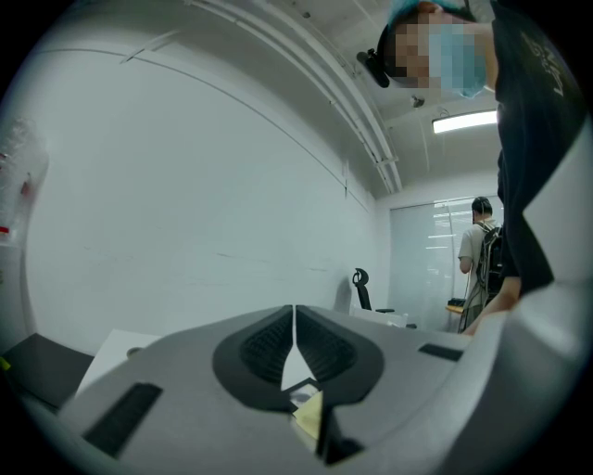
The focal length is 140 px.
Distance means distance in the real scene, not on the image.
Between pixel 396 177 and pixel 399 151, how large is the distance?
1150 millimetres

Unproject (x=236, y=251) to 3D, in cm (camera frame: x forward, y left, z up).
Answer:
(73.0, 32.5, -8.1)

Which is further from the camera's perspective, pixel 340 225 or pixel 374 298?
pixel 374 298

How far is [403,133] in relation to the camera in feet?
6.623

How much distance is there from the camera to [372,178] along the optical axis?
2912 millimetres

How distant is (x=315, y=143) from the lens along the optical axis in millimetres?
1368

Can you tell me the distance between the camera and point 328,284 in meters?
1.290

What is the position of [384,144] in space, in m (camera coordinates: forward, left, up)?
(1.519, -1.220, 1.275)

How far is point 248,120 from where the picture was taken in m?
0.814

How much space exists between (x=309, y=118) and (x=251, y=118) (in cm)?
90.7

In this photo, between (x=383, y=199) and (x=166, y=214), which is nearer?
(x=166, y=214)

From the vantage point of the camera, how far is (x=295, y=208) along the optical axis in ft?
3.492

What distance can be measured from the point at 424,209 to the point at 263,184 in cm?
288.5

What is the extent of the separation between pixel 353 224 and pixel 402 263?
1354 mm

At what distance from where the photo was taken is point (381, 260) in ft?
7.759

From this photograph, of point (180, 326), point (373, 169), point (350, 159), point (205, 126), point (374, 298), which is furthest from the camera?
point (373, 169)

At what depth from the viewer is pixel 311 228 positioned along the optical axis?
1180 mm

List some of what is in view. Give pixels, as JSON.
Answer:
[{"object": "person", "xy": [476, 247]}, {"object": "yellow cloth", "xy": [309, 414]}]
